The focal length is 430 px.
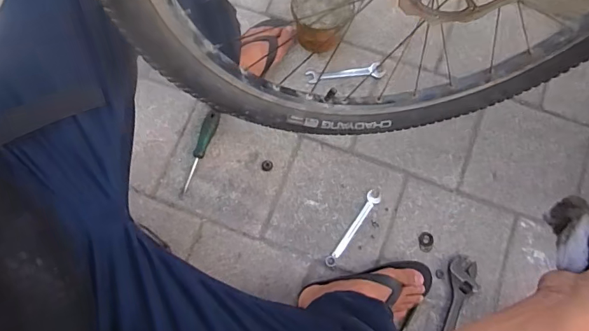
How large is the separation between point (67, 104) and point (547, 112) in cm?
98.2

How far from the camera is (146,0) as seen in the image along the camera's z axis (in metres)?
0.37

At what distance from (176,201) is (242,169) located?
0.15m

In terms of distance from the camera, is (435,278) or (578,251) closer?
(578,251)

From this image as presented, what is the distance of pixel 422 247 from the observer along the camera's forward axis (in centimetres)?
90.6

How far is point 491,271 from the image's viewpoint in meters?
0.90

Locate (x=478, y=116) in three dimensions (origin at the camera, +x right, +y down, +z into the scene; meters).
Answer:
(0.411, -0.110, 0.965)

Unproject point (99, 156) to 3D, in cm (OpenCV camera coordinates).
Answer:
(-23.2, -1.0, 51.3)

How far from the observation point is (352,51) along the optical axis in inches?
39.67

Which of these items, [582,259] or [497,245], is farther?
[497,245]

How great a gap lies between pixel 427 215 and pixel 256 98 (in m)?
0.56

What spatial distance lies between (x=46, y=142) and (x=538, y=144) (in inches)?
37.87

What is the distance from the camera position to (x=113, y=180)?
0.53m

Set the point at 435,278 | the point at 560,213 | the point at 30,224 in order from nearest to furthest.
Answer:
the point at 30,224, the point at 560,213, the point at 435,278

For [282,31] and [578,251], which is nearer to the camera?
[578,251]

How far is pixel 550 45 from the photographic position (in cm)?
55.7

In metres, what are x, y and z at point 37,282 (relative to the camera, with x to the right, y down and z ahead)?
(-0.192, 0.088, 0.323)

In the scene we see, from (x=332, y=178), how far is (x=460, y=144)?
0.963ft

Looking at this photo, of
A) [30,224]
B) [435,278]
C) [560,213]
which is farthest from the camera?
[435,278]

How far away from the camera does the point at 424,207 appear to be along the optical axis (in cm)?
93.2

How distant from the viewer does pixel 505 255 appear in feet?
2.99

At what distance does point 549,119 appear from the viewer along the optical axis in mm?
992

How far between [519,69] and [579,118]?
559 mm
